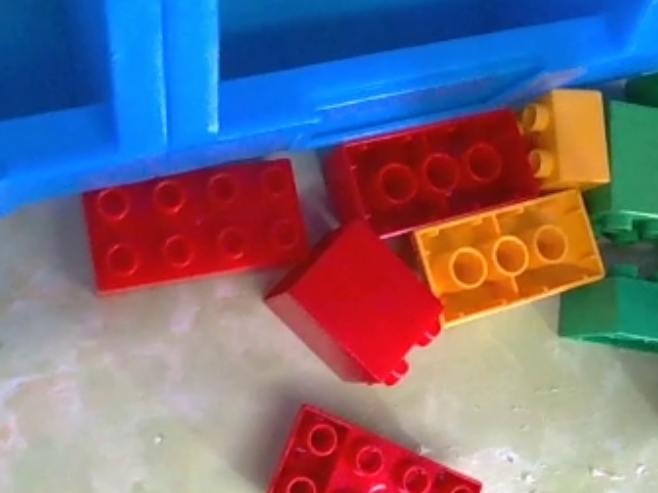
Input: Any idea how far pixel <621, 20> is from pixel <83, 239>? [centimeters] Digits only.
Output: 17.6
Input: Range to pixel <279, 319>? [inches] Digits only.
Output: 9.8
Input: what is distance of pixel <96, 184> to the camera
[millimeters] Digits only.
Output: 207
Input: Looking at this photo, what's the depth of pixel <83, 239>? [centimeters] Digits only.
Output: 23.3
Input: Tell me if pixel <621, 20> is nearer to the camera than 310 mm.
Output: Yes
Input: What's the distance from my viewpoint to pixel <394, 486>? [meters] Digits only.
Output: 0.232
